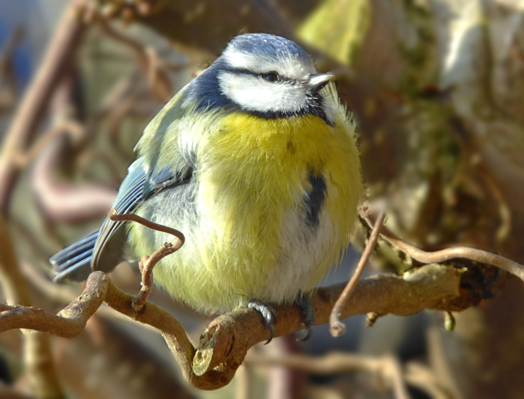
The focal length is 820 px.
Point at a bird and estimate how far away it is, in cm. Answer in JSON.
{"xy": [238, 185], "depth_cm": 22.5}
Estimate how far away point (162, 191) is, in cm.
23.8
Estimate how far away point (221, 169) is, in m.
0.225
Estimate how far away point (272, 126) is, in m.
0.229
